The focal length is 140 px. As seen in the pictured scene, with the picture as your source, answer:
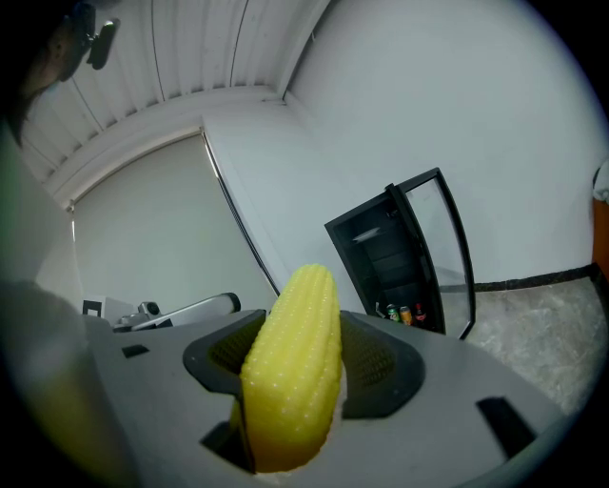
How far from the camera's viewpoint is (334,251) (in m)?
1.215

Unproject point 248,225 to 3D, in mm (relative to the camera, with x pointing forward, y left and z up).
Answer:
(975, 395, 109)

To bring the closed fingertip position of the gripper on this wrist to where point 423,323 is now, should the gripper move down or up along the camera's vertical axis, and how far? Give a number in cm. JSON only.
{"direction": "down", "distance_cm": 41.5}

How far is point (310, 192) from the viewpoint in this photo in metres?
1.237

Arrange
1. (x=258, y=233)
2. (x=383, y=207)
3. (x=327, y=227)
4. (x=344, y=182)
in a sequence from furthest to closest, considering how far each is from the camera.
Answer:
(x=344, y=182) > (x=258, y=233) > (x=327, y=227) > (x=383, y=207)

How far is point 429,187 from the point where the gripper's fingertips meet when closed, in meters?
0.833

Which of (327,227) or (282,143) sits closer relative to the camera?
(327,227)

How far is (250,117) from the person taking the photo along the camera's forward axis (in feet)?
3.804

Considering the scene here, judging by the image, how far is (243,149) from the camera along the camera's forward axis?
1.065 meters

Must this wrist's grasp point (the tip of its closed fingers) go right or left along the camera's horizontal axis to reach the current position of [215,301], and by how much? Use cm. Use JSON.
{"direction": "left", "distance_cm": 7.2}

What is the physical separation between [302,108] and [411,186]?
158.6cm

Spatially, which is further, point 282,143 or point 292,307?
point 282,143

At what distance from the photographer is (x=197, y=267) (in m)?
0.973

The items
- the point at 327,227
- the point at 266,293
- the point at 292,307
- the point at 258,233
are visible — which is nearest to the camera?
the point at 292,307

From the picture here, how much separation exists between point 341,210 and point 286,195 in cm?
53.0

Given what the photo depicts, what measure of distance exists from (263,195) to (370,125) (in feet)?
3.391

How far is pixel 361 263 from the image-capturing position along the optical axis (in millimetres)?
822

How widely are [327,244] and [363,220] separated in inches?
17.31

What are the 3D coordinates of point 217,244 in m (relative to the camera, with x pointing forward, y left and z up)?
(1.070, 0.713, -0.030)

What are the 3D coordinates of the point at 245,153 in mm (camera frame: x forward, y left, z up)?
(1064, 507, 738)

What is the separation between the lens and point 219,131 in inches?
39.60

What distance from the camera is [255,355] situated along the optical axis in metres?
0.063

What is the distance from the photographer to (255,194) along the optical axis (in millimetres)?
1037

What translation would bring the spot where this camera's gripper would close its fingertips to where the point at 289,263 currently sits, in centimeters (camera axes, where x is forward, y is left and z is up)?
(93.6, 10.3, -11.4)

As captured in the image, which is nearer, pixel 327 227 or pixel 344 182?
pixel 327 227

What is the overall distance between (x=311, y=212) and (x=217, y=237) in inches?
32.15

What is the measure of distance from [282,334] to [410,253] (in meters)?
0.977
